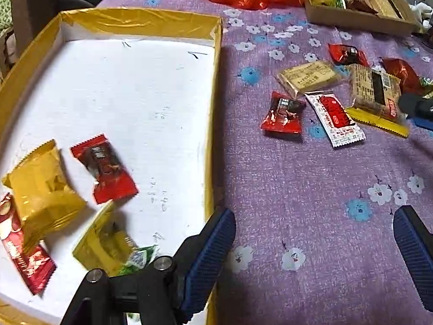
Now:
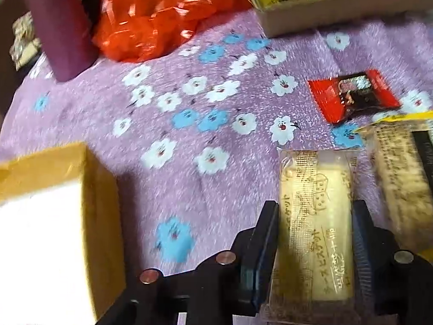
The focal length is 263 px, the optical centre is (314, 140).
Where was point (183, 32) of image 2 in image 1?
[260, 3]
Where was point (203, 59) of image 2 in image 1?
[273, 19]
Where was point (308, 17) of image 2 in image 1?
[332, 18]
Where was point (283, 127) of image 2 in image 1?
[311, 56]
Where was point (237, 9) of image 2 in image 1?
[292, 5]
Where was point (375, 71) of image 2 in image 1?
[361, 51]
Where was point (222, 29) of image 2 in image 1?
[283, 10]
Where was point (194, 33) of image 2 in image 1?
[266, 7]
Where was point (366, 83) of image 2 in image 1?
[355, 51]
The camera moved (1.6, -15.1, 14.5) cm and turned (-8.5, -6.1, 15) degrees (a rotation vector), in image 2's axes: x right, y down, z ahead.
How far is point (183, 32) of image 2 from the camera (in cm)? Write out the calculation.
Match in image 1: (260, 3)
Lens distortion: too large to triangulate
Depth: about 21.4 cm
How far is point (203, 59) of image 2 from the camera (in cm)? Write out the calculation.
Match in image 1: (273, 19)
Lens distortion: too large to triangulate
Depth: about 20.2 cm
